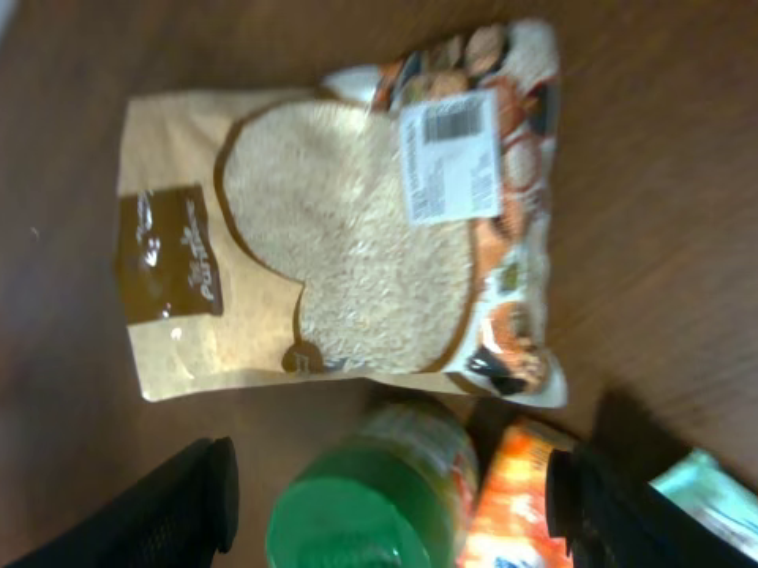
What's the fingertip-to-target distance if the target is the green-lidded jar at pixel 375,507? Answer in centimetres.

around 8.3 cm

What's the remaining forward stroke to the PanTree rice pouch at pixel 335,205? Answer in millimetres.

around 150 mm

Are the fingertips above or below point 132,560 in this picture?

above

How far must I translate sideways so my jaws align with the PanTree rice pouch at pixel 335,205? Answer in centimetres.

left by 2.3 cm

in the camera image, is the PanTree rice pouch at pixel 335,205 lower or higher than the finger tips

higher

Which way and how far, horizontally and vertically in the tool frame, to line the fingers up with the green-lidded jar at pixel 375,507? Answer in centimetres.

left by 0.4 cm, down by 6.6 cm

